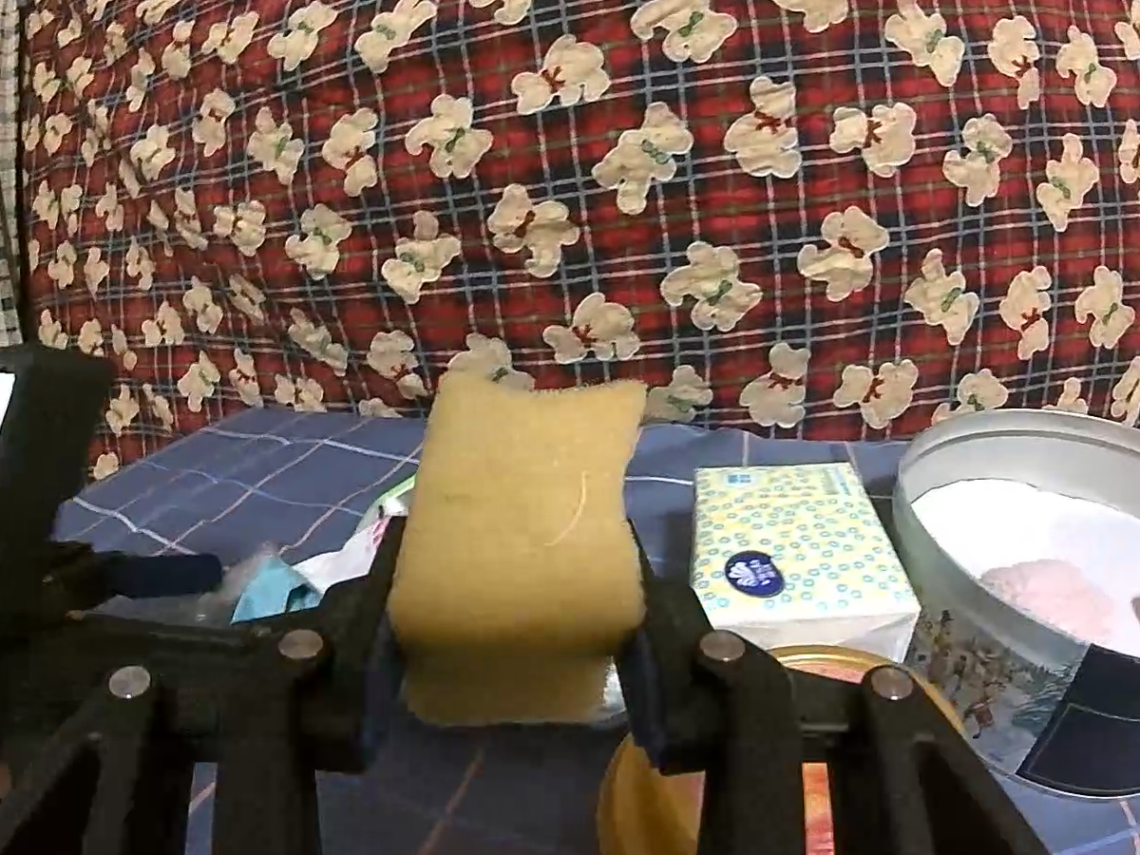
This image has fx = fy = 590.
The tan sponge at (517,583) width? about 3.8 cm
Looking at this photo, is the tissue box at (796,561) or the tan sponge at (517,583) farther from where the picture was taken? the tissue box
